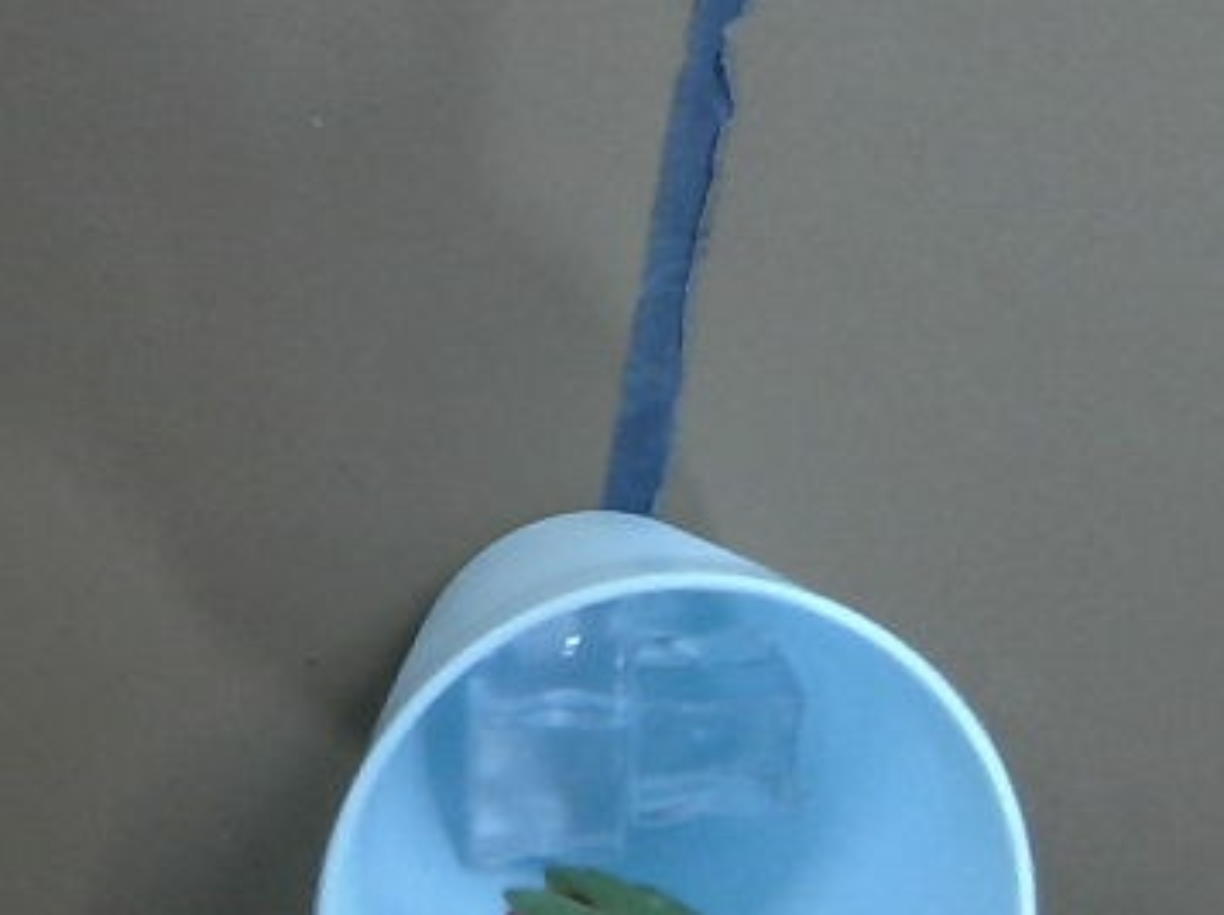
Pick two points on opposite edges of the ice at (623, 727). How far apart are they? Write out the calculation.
Real size ~ 5.2 cm
Edge pixels: (463, 760), (799, 692)
Size in the image = sqrt((799 - 463)**2 + (760 - 692)**2) = 343 px
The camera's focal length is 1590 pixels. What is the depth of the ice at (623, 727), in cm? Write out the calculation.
Depth = focal length * real size / size in the image = 1590 * 5.2 / 343 = 24.1 cm
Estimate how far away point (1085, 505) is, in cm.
25.5
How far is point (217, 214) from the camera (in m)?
0.25
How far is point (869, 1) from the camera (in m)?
0.25
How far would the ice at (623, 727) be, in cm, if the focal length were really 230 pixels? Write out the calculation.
Depth = focal length * real size / size in the image = 230 * 5.2 / 343 = 3.5 cm
